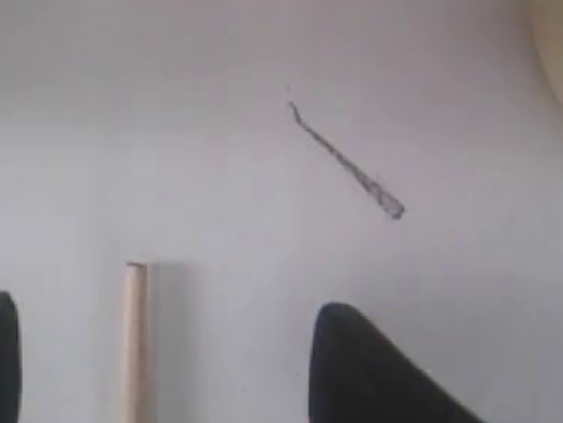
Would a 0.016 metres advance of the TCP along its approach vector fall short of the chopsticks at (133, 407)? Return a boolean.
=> True
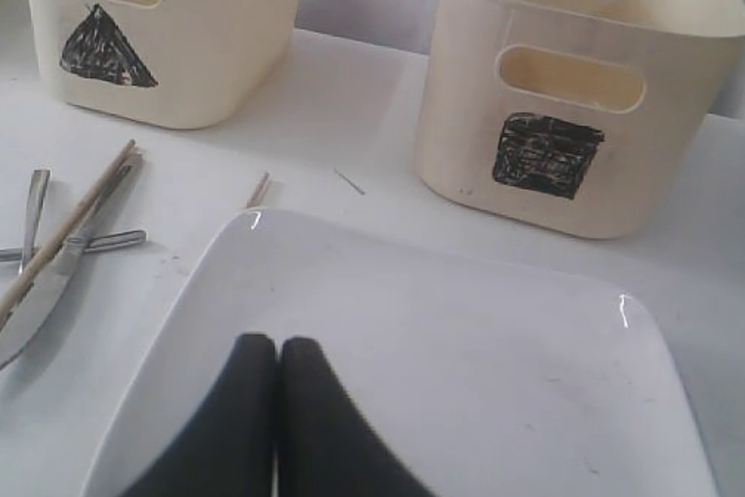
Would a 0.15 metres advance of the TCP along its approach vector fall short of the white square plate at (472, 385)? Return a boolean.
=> True
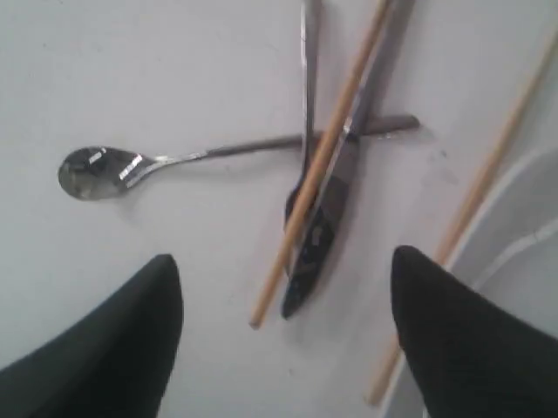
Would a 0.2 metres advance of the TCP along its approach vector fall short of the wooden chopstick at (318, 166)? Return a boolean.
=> False
